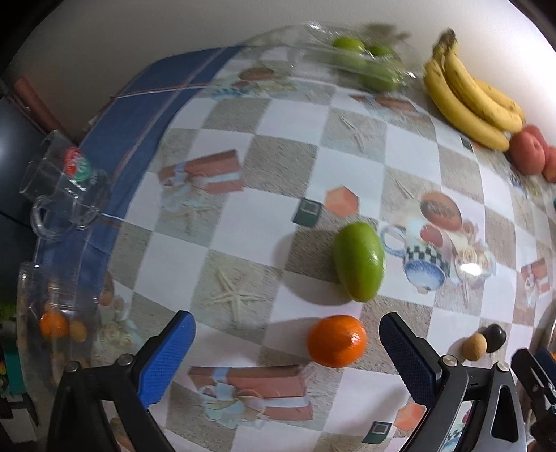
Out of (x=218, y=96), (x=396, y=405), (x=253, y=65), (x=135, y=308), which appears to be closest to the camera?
(x=396, y=405)

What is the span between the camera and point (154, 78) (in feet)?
1.040

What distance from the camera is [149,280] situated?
173 millimetres

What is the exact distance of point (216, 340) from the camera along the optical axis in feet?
0.496

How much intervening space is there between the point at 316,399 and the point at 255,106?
0.950ft

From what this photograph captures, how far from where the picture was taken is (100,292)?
0.173m

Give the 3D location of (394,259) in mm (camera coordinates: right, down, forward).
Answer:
(94, 26, 161)

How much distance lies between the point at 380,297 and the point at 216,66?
398mm

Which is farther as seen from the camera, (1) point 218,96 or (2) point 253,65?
(2) point 253,65

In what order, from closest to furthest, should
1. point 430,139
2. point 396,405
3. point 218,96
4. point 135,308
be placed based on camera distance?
1. point 396,405
2. point 135,308
3. point 430,139
4. point 218,96

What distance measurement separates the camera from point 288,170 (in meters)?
0.196

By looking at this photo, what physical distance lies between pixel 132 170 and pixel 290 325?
0.815ft

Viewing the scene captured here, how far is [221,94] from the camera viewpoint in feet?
0.813

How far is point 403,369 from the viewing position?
6.9 cm

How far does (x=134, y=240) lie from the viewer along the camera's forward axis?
189mm

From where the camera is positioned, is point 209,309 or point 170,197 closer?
point 209,309

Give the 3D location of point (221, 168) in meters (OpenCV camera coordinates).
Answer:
(-0.055, -0.056, 0.204)

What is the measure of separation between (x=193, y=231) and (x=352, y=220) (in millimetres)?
136

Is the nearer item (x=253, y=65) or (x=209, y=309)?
(x=209, y=309)

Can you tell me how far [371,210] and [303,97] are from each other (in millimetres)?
158

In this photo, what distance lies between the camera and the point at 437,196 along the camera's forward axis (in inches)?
6.89

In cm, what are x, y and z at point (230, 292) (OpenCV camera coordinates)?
(-3.8, 5.1, 16.4)

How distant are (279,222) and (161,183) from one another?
13.5cm
